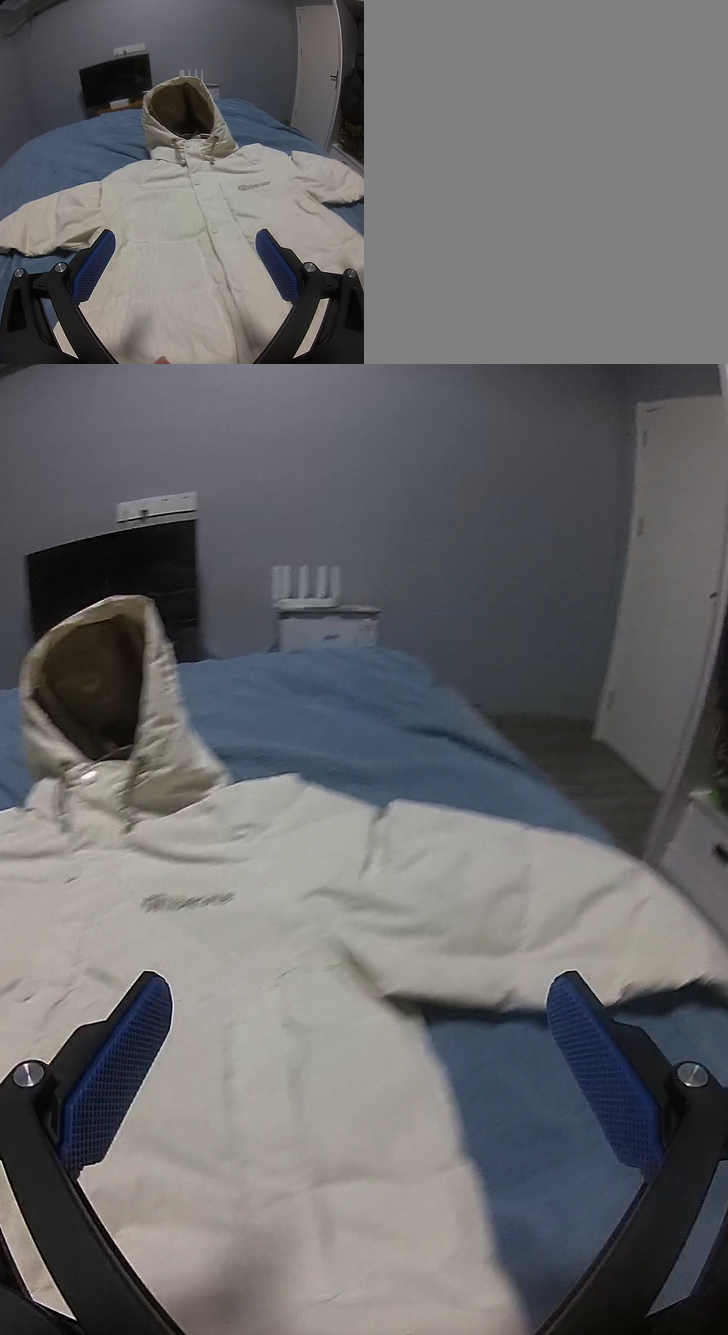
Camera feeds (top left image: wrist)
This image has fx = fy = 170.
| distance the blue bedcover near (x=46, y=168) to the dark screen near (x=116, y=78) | 125 cm |
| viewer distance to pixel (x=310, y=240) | 23 cm |
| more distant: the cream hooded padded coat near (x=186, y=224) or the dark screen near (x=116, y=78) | the dark screen |
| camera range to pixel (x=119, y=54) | 129 cm |
